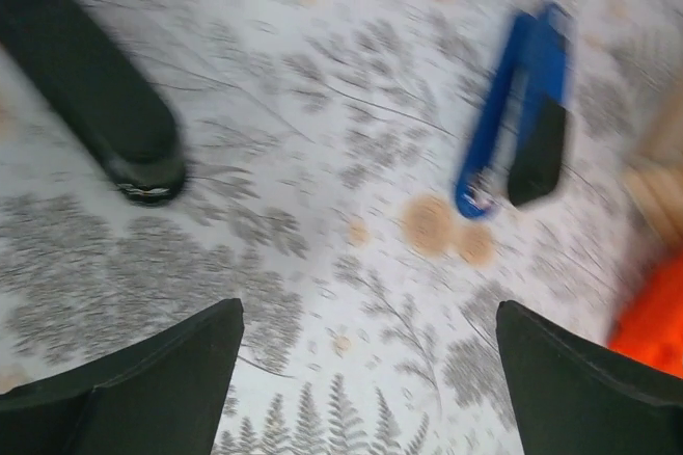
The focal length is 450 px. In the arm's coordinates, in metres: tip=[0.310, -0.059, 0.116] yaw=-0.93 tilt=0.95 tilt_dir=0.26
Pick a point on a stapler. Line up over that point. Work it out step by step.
Stapler: at (91, 85)
Spot straight below the gripper: (280, 283)
Offset right in the picture ~ -0.084 m
Offset up in the picture ~ 0.076 m
Picture right, in the arm's axes = (cos(yaw), sin(yaw)) = (cos(-0.93), sin(-0.93)) = (0.598, -0.802)
Picture up, in the arm's axes = (-sin(yaw), cos(yaw)) = (0.802, 0.598)
Move = offset right * picture right + offset up * picture up = -0.084 * (0.598, -0.802) + 0.076 * (0.802, 0.598) = (0.011, 0.113) m
Target = tip + move = (0.310, -0.059) + (0.011, 0.113) = (0.321, 0.054) m
Length of the move = sqrt(0.011**2 + 0.113**2) = 0.114 m
Lined up before the move (within 0.02 m)? 0.114 >= 0.02, so no
